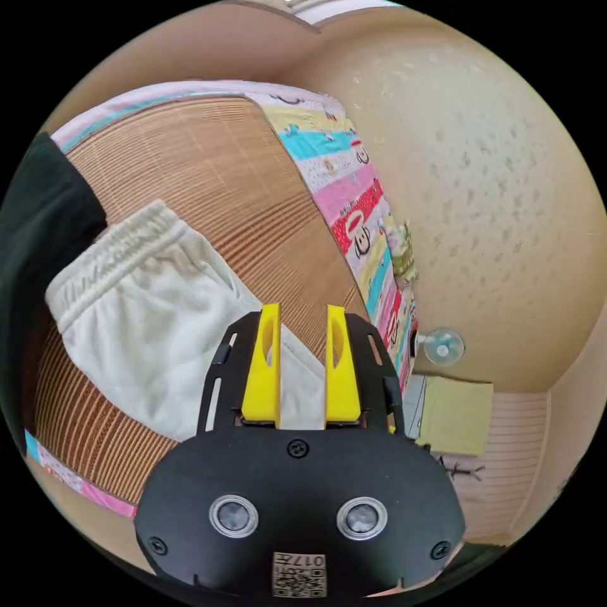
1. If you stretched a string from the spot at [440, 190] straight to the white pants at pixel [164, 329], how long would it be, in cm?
159 cm
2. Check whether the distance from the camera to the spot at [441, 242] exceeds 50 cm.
yes
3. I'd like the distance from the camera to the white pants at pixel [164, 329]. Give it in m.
0.23 m
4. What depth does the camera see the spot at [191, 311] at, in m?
0.27 m
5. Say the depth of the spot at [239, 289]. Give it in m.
0.35 m
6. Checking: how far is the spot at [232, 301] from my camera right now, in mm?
322 mm
